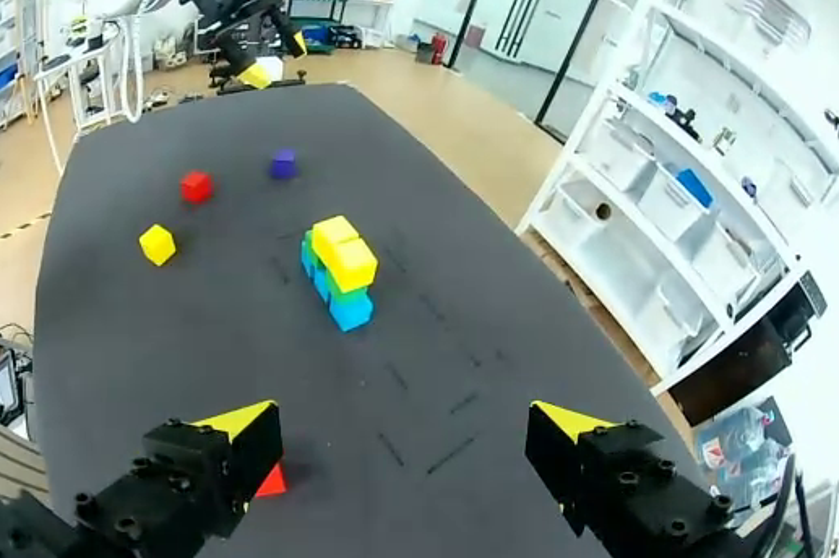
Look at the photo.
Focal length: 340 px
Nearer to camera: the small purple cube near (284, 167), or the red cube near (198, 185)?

The red cube

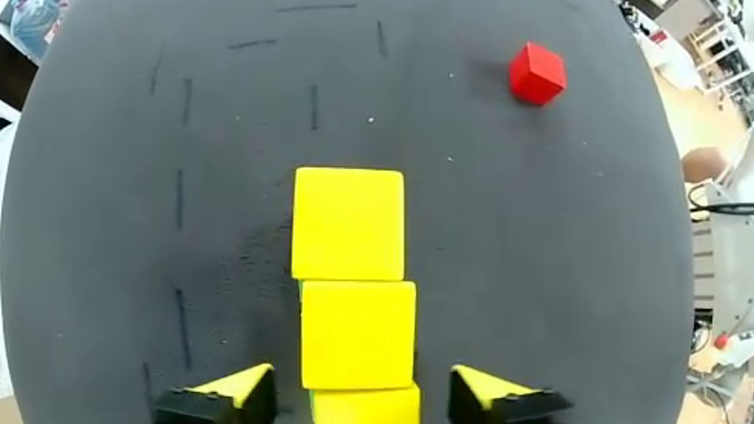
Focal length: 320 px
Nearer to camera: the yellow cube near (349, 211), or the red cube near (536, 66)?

The yellow cube

